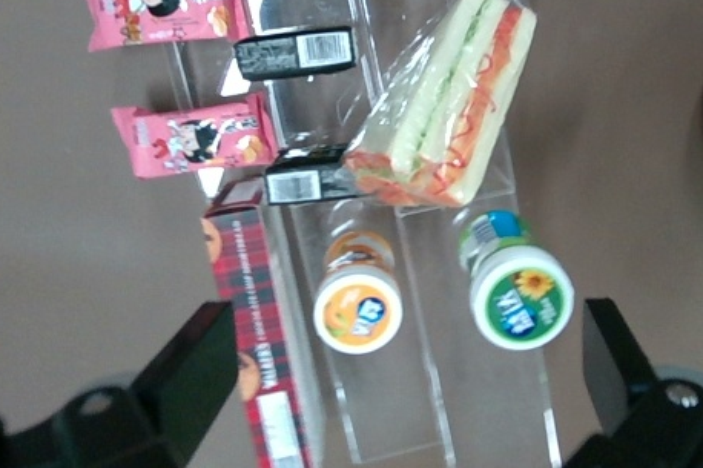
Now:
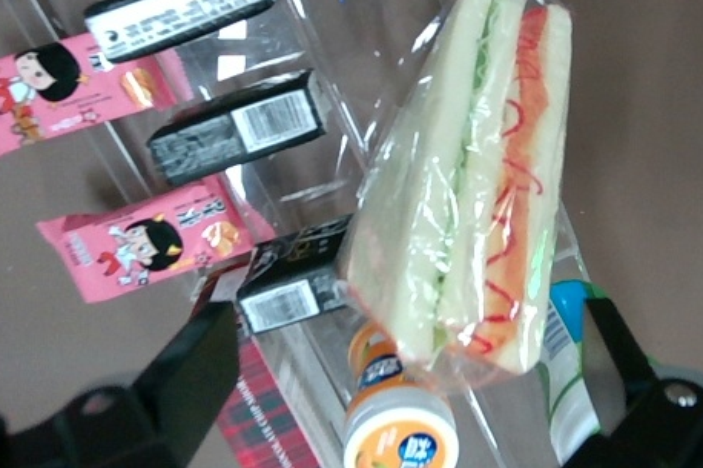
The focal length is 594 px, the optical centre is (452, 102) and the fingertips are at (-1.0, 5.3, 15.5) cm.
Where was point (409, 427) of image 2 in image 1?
[367, 291]
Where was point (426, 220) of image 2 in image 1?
[421, 100]
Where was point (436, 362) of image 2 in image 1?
[412, 178]
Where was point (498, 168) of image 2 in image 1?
[470, 88]
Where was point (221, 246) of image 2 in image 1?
[247, 154]
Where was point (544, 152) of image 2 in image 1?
[500, 88]
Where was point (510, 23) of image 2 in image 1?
[496, 11]
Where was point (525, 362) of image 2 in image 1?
[463, 201]
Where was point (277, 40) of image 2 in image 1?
[330, 4]
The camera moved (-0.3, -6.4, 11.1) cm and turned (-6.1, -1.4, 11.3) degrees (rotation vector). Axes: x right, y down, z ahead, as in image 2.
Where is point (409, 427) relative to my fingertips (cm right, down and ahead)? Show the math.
In image 1: (367, 291)
Lens distortion: small
With the camera's turn undone = (367, 291) rotated by (6.1, 1.4, -11.3) degrees = (415, 234)
Parallax in y = 234 − 427 = -193 px
Pixels from centre = 234 − 102 = 132 px
Depth = (focal length × move down − pixels from centre × move ahead) ÷ parallax = (594 × (-6.4) − 132 × 11.1) ÷ (-193) = (-3801.6 − 1465.2) ÷ (-193) = -5266.8 ÷ (-193) = 27.3 cm
Right of the camera ≈ -2.0 cm
Down from the camera ≈ 15.1 cm
Offset = (right, down, depth) − fingertips = (-2.0, 15.1, 27.3) − (-1.0, 5.3, 15.5) = (-1.0, 9.8, 11.8) cm
Between the fingers? no
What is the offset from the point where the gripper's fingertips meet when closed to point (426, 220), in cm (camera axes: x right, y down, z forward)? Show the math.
In image 1: (421, 100)
Lens distortion: small
With the camera's turn undone = (421, 100) rotated by (6.1, 1.4, -11.3) degrees = (429, 42)
Parallax in y = 42 − 220 = -178 px
Pixels from centre = 42 − 102 = -60 px
Depth = (focal length × move down − pixels from centre × move ahead) ÷ parallax = (594 × (-6.4) − (-60) × 11.1) ÷ (-178) = (-3801.6 − (-666)) ÷ (-178) = -3135.6 ÷ (-178) = 17.6 cm
Right of the camera = (x − centre x) × depth ÷ focal length = (426 − 452) × 17.6 ÷ 594 = -0.8 cm
Down from the camera = (y − centre y) × depth ÷ focal length = (220 − 102) × 17.6 ÷ 594 = 3.5 cm
Offset = (right, down, depth) − fingertips = (-0.8, 3.5, 17.6) − (-1.0, 5.3, 15.5) = (0.2, -1.8, 2.1) cm
Between the fingers? no
